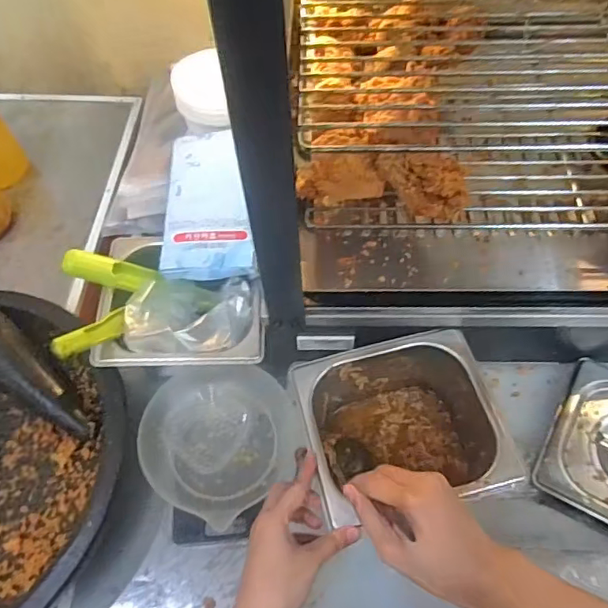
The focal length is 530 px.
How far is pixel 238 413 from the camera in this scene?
57.4cm

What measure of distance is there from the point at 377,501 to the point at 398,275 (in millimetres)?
247

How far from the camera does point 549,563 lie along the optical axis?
0.495 metres

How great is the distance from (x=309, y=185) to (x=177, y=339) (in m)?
0.195

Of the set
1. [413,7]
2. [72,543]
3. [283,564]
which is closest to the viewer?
[283,564]

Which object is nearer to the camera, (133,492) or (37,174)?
(133,492)

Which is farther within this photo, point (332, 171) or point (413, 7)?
point (413, 7)

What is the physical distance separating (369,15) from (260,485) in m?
0.530

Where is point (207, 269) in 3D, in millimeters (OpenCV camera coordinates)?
(-104, -37, 571)

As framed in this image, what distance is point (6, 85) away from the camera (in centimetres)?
93.1

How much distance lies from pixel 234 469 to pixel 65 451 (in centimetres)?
16.7

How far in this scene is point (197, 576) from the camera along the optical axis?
20.18 inches

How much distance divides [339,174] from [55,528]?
41.9cm

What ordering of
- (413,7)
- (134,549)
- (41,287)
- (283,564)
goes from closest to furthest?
(283,564) → (134,549) → (413,7) → (41,287)

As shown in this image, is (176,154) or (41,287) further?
(41,287)

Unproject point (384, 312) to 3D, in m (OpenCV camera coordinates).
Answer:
(0.083, 0.009, 0.549)

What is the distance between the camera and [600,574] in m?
0.482

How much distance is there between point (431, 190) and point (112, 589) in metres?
0.486

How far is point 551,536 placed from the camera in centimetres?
50.2

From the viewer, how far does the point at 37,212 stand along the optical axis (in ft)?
2.458

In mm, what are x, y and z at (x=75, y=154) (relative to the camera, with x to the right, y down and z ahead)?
(-339, -222, 788)

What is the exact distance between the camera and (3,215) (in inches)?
28.27

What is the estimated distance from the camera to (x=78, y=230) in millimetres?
740
